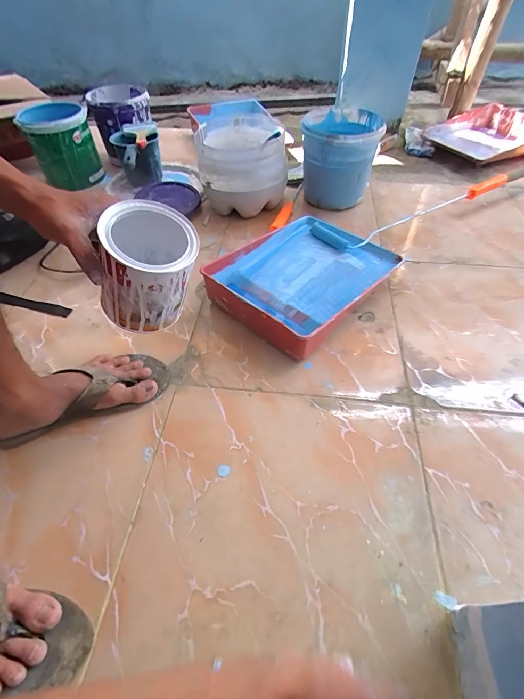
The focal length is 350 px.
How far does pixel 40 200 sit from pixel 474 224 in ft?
3.349

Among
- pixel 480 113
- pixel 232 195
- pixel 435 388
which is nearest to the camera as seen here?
pixel 435 388

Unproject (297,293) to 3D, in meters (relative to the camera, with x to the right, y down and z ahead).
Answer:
(0.076, -0.119, 0.745)

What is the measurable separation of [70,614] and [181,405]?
29.6 centimetres

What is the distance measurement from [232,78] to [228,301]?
1630 mm

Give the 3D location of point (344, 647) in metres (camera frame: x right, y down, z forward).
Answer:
(0.093, 0.335, 0.397)

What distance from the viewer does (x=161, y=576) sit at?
1.441 ft

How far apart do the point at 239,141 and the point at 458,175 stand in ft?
2.262

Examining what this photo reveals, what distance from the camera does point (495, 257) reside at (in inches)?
33.33

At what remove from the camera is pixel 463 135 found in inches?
50.48

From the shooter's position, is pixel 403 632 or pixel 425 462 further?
pixel 425 462

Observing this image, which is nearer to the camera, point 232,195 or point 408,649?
point 408,649

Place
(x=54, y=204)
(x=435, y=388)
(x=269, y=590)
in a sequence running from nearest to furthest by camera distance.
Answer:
1. (x=54, y=204)
2. (x=269, y=590)
3. (x=435, y=388)

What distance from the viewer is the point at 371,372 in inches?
24.75

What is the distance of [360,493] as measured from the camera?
0.502 meters

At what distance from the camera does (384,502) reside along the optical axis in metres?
0.495

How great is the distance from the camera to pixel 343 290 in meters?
0.733

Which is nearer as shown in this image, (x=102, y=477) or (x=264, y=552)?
(x=264, y=552)

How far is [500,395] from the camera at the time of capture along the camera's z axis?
60.8cm

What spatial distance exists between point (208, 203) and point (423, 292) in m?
0.595

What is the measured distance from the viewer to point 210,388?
61.9cm

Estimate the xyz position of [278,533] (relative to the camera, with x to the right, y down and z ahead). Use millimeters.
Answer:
(22, 245, 470)

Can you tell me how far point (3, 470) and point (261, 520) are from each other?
0.393 meters
